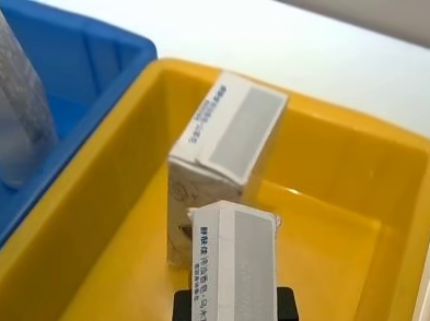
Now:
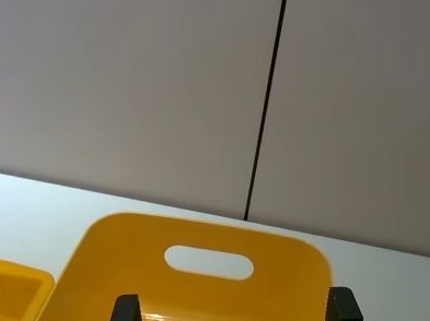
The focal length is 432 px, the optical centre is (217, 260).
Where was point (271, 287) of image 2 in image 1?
out of view
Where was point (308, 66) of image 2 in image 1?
out of view
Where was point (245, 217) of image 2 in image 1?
out of view
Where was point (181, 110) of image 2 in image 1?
out of view
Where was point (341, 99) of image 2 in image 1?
out of view
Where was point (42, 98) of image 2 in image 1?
out of view
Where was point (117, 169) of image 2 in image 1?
out of view
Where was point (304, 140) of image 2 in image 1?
out of view
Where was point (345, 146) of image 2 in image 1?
out of view
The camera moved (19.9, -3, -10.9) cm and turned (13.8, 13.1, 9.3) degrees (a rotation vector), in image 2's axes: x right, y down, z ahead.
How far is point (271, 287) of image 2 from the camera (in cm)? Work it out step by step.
Same point in image 1: out of view, so can't triangulate
Depth by eye ≈ 39.7 cm
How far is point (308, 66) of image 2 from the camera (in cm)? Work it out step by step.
Same point in image 1: out of view, so can't triangulate
Depth by eye ≈ 39.3 cm
